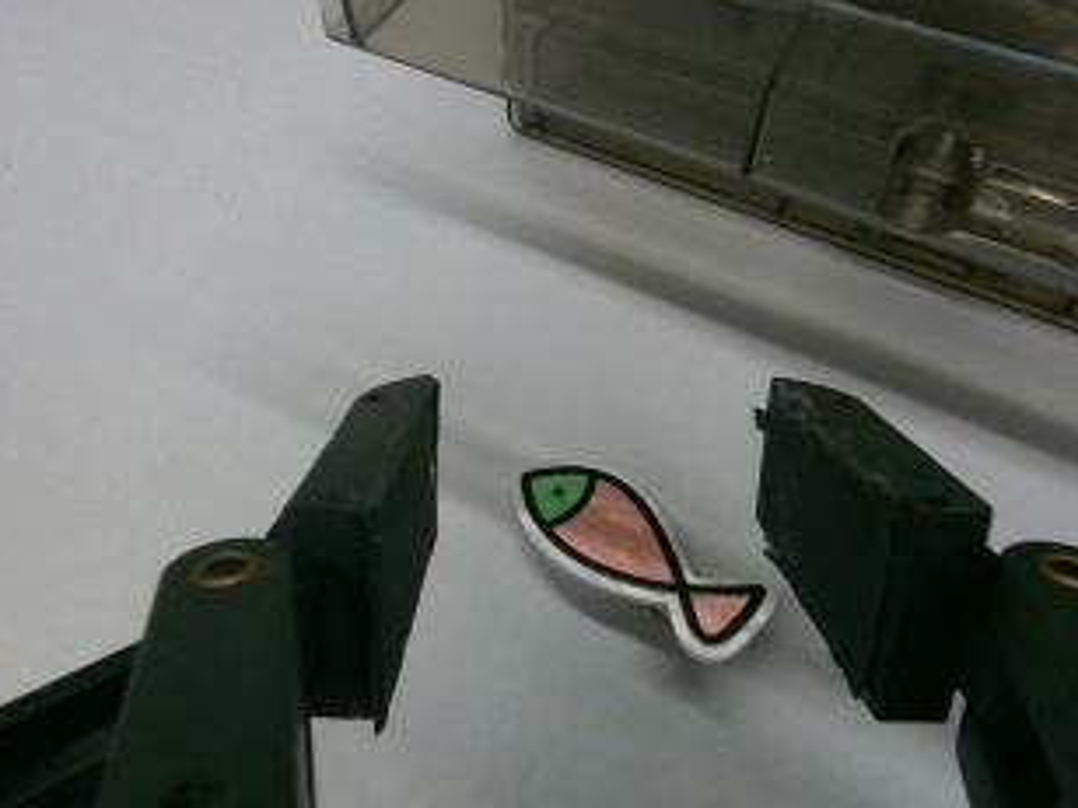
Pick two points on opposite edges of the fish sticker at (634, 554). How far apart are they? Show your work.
Actual size ≈ 5.4 cm
Opposite edges: (524, 472), (748, 640)
Size in pixels = √((748 − 524)² + (640 − 472)²) = 280 px
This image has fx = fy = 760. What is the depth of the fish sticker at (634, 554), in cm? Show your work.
Depth = focal length × actual size ÷ size in pixels = 760 × 5.4 ÷ 280 = 14.7 cm
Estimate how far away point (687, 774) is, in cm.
13.2
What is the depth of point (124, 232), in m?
0.20
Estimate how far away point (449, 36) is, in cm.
12.3
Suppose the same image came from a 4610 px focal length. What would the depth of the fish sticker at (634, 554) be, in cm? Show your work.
Depth = focal length × actual size ÷ size in pixels = 4610 × 5.4 ÷ 280 = 88.9 cm
